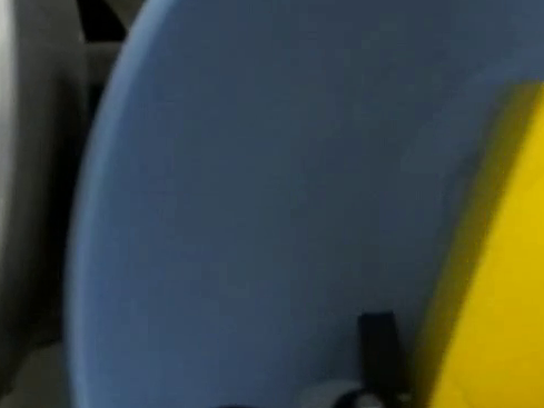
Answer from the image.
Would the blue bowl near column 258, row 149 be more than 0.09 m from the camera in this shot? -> Yes
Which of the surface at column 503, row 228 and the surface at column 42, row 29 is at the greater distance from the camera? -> The surface at column 503, row 228
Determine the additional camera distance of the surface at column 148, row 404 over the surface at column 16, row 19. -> 0.052 m
